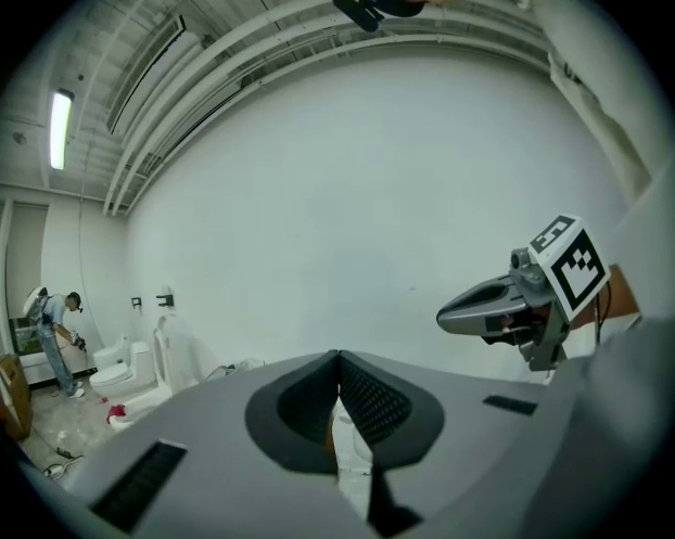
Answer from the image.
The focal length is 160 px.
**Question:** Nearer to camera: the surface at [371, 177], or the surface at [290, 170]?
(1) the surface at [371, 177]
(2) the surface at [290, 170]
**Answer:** (1) the surface at [371, 177]

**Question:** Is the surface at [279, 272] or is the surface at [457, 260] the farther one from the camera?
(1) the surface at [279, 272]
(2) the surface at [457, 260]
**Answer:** (1) the surface at [279, 272]

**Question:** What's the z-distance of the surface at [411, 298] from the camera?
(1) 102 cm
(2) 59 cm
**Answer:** (2) 59 cm

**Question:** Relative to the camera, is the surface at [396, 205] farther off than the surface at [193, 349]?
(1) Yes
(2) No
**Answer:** (2) No

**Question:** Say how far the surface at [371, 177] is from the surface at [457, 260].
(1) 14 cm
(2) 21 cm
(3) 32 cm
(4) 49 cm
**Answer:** (4) 49 cm

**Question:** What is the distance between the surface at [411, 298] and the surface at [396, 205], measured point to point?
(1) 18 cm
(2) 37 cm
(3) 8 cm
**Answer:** (2) 37 cm

